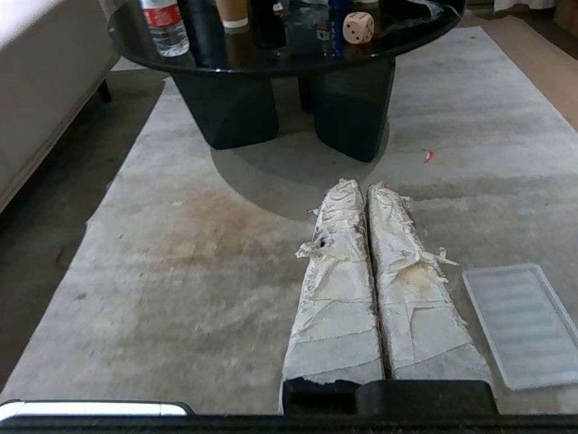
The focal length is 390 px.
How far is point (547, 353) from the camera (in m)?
0.756
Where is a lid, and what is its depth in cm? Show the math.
Location: (531, 326)
Opposite edges: (507, 266), (556, 385)
Span in pixels = √((556 − 507)² + (385 − 266)²) = 129 px
Actual span ≈ 27.1 cm
Distance from the camera = focal length × actual span ÷ span in pixels = 390 × 27.1 ÷ 129 = 81.9 cm
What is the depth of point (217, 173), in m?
1.217
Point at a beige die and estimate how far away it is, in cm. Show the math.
Location: (359, 26)
Opposite edges: (342, 28), (374, 28)
Span in pixels = 374 − 342 = 32 px
Actual span ≈ 6.6 cm
Distance from the camera = focal length × actual span ÷ span in pixels = 390 × 6.6 ÷ 32 = 80.4 cm
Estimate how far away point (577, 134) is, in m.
1.277
